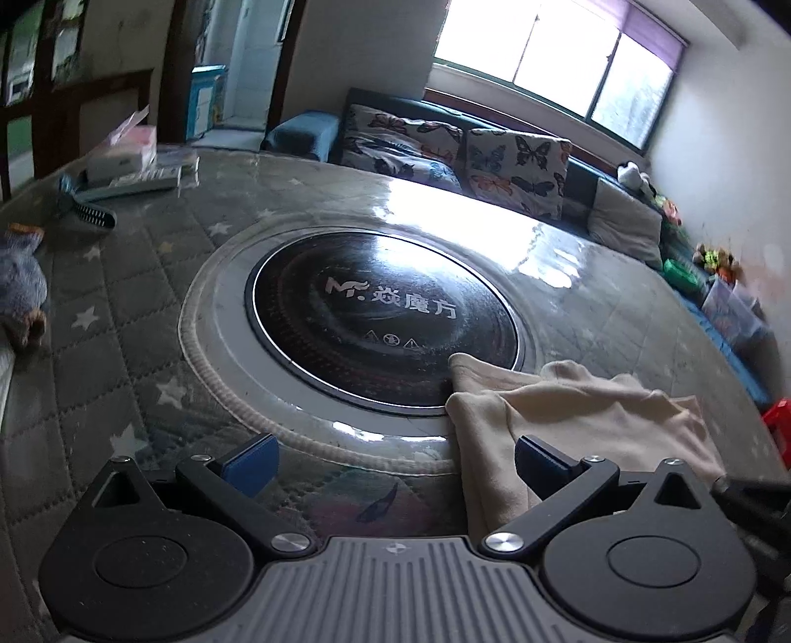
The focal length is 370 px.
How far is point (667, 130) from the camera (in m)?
2.04
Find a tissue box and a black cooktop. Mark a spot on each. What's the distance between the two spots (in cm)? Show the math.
Tissue box: pixel (124, 154), depth ~ 31.6 cm
Black cooktop: pixel (381, 317), depth ~ 28.0 cm
Offset across the image ~ 39.7 cm
Depth offset = 31.6 - 28.0 = 3.6 cm
Total distance = sqrt(offset across the image**2 + depth offset**2) = sqrt(39.7**2 + 3.6**2) = 39.9 cm
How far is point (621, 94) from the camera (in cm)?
205.3
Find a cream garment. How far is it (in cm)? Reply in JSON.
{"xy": [569, 421], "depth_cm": 23.5}
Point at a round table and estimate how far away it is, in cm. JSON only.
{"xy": [124, 317], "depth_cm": 20.3}
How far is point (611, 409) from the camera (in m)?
0.25
